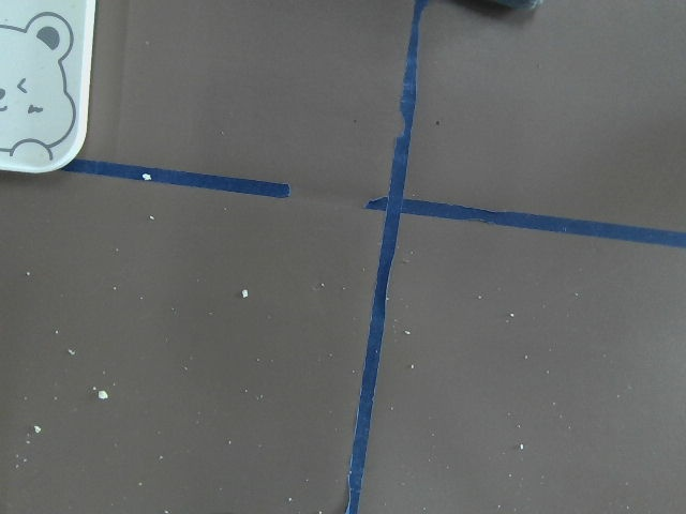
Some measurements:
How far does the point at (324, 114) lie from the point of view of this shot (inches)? Approximately 13.1 in.
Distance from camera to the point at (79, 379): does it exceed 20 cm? yes
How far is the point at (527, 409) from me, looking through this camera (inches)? I'd estimate 13.1 in.
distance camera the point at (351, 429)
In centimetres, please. It's 34.4 cm away.
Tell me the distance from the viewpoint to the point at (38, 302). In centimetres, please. Maybe 35.6 cm.
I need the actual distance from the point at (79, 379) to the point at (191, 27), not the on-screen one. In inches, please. Approximately 10.3 in.
